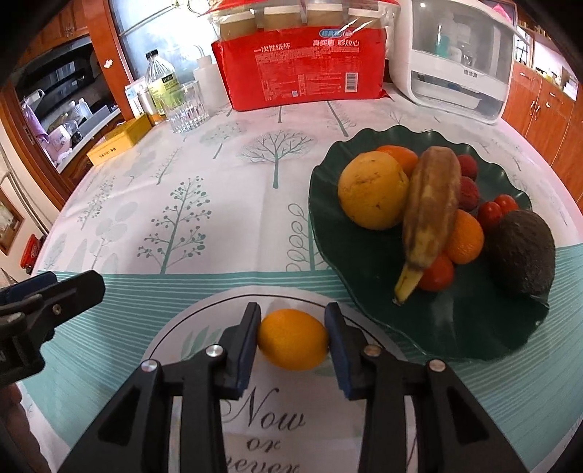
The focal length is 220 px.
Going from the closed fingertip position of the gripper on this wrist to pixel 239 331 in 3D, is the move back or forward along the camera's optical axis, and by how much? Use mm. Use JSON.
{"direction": "back", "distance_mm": 38}

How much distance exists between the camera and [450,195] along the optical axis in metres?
0.092

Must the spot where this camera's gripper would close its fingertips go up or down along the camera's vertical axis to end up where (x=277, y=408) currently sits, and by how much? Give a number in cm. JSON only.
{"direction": "down", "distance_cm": 5.7}

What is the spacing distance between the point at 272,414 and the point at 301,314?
2.64 inches

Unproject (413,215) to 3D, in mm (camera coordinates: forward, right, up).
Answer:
(101, 62, 18)

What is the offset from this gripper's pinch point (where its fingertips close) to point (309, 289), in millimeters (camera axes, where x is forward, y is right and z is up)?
(18, 10, 10)

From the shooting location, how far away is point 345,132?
0.836 ft

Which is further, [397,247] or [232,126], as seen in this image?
[232,126]

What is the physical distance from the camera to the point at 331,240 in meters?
0.138

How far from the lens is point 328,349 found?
0.102 m

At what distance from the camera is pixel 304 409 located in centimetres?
10.5

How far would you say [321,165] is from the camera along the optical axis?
0.588 ft

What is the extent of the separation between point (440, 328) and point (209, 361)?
12.1 centimetres

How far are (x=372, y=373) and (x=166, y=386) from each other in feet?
0.253

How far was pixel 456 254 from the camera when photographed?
114 millimetres

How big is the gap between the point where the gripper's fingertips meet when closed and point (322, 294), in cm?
2.5

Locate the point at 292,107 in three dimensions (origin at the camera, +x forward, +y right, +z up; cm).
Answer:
(32.4, 0.1, 24.5)

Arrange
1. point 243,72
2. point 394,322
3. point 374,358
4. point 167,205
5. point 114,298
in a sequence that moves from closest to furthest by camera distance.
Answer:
point 374,358
point 394,322
point 114,298
point 167,205
point 243,72

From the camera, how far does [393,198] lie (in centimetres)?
12.4

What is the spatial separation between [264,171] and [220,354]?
0.194 meters

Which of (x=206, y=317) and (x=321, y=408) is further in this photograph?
(x=206, y=317)

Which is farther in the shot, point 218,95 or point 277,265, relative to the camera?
point 218,95

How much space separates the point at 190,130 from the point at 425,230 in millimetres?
411

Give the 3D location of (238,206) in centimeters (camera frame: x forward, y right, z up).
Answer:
(19.9, -5.0, 4.0)

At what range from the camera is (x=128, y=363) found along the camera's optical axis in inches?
4.96

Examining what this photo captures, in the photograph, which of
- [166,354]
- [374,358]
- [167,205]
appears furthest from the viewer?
[167,205]

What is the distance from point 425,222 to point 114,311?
249 millimetres
